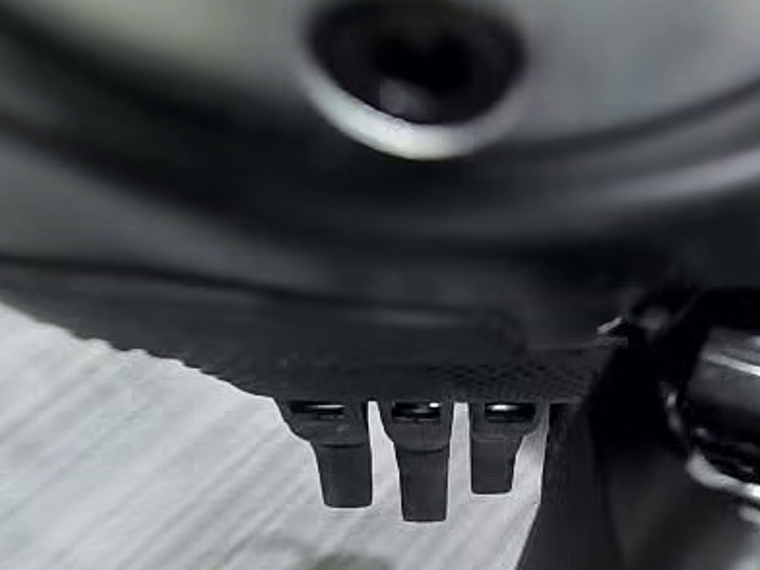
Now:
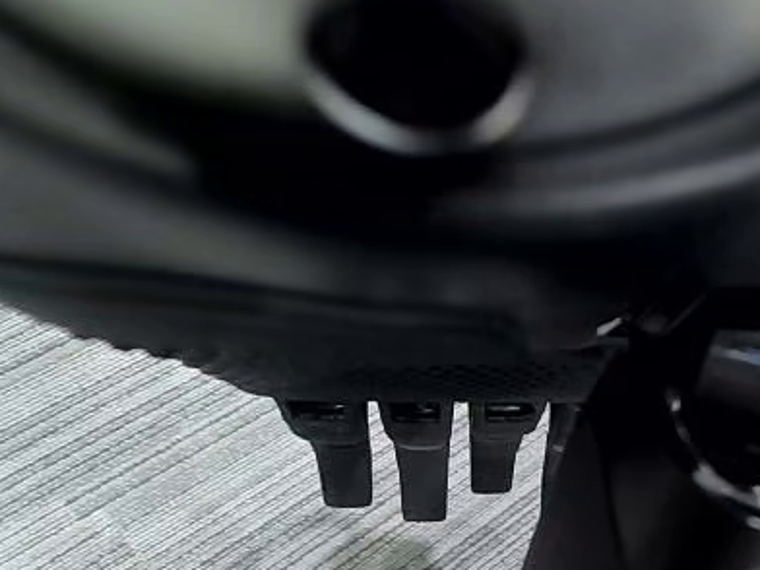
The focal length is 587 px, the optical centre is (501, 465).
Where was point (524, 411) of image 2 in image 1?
on the gripper
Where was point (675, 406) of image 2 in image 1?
on the gripper
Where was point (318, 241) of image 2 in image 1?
on the gripper
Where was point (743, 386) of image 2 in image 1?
on the gripper
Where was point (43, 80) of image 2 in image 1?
on the gripper
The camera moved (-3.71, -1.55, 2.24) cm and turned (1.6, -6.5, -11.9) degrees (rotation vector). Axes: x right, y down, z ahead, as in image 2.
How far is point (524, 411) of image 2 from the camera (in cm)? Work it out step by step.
In image 1: it moves with the camera, so can't triangulate
Depth ≈ 12.6 cm
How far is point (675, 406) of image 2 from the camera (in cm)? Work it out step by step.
In image 1: it moves with the camera, so can't triangulate
Depth ≈ 6.7 cm
